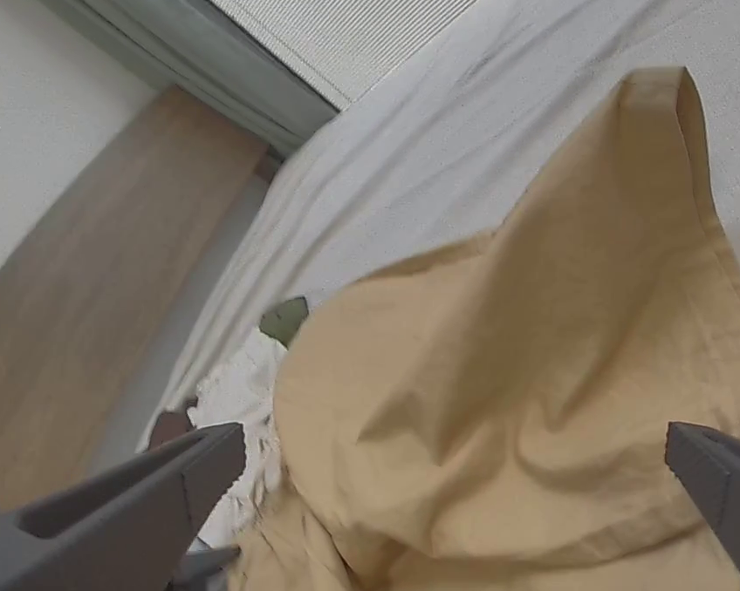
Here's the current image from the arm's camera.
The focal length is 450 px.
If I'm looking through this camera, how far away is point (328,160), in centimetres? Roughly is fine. It's about 103 cm away.
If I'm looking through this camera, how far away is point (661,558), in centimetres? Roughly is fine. It's about 16 cm away.
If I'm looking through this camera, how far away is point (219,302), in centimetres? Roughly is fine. It's about 108 cm away.
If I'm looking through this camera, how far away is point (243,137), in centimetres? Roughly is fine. It's about 145 cm away.
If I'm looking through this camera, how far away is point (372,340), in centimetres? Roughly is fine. It's about 39 cm away.
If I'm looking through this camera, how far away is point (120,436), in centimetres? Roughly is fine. It's about 99 cm away.
